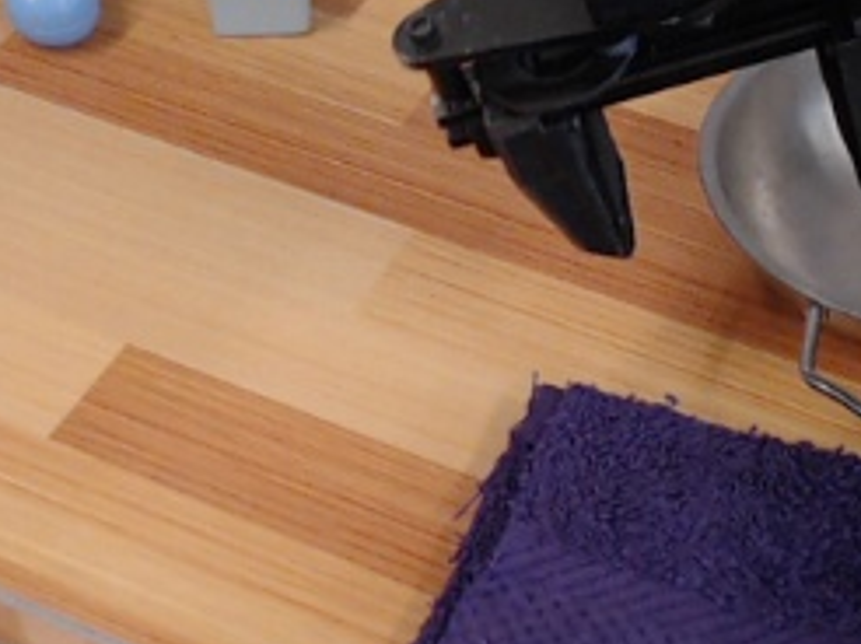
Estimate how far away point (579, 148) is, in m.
0.396
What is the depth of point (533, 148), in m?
0.393
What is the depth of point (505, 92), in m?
0.392
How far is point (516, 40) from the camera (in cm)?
37.8
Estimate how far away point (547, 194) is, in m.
0.405
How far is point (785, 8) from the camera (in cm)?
38.6
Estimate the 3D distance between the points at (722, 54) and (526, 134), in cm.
3.9
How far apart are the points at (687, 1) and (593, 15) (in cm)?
1.7
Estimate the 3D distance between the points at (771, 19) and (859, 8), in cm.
1.7
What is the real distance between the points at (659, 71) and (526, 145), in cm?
2.8
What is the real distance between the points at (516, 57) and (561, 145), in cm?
1.8
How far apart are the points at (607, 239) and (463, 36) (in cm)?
5.8
